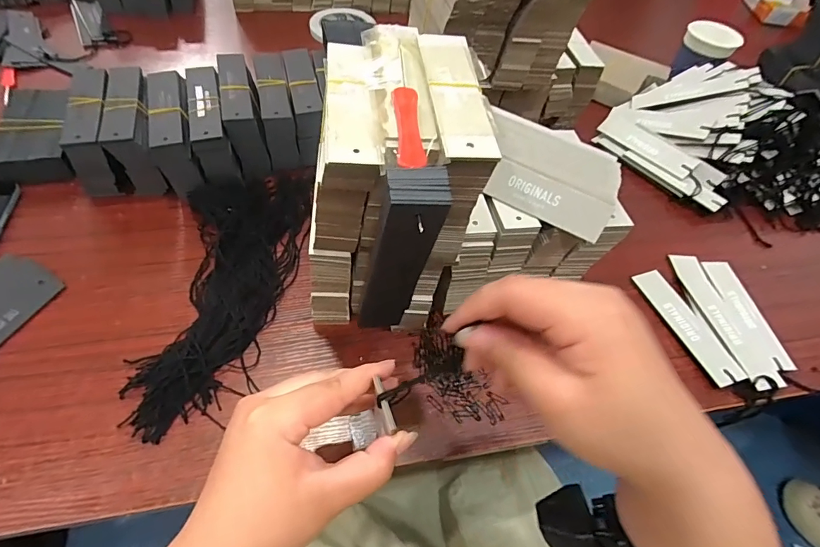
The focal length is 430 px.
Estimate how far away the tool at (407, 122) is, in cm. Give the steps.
Edges: (406, 87), (412, 168)
Actual size across the view ≈ 4.7 cm
Apparent size = √((412 - 406)² + (168 - 87)²) = 81 px
Distance = focal length · actual size / apparent size = 430 · 4.7 / 81 = 25.0 cm
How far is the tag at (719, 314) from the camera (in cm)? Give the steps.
Edges: (683, 255), (778, 388)
Actual size across the view ≈ 16.5 cm
Apparent size = √((778 - 683)² + (388 - 255)²) = 163 px
Distance = focal length · actual size / apparent size = 430 · 16.5 / 163 = 43.5 cm
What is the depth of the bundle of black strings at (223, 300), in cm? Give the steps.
Edges: (251, 179), (158, 444)
Actual size across the view ≈ 26.7 cm
Apparent size = √((251 - 158)² + (444 - 179)²) = 281 px
Distance = focal length · actual size / apparent size = 430 · 26.7 / 281 = 40.9 cm
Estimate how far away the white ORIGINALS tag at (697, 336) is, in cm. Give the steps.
Edges: (644, 272), (734, 383)
Actual size across the view ≈ 14.2 cm
Apparent size = √((734 - 644)² + (383 - 272)²) = 143 px
Distance = focal length · actual size / apparent size = 430 · 14.2 / 143 = 42.7 cm
